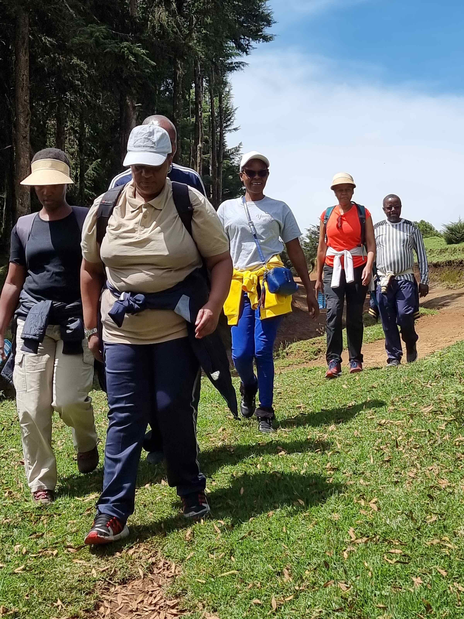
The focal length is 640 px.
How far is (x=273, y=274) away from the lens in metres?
5.82

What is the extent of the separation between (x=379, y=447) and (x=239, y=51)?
1141 inches

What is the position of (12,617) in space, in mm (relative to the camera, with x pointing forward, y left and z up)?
(3348, 1143, -1607)

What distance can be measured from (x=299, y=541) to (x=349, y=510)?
46 centimetres

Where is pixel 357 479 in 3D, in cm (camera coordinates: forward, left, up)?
(452, -88, -120)

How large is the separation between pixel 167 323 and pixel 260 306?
198 centimetres

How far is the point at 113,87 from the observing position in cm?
1800

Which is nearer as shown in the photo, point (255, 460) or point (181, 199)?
point (181, 199)

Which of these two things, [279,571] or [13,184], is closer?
[279,571]

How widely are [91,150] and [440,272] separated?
596 inches

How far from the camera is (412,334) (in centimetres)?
890

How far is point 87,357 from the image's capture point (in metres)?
4.86

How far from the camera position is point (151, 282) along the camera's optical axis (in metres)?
3.84

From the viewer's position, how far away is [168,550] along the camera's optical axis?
152 inches

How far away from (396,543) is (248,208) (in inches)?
134

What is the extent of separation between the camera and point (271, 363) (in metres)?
5.85

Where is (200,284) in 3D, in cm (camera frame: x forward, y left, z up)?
(404, 20, 16)

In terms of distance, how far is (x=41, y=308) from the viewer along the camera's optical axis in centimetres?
470

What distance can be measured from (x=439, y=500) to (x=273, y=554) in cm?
116

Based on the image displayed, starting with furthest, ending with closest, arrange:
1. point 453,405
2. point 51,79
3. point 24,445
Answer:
point 51,79 → point 453,405 → point 24,445

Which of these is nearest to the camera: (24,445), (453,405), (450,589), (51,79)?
(450,589)

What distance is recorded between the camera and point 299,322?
70.9 feet

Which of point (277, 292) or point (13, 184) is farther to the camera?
point (13, 184)
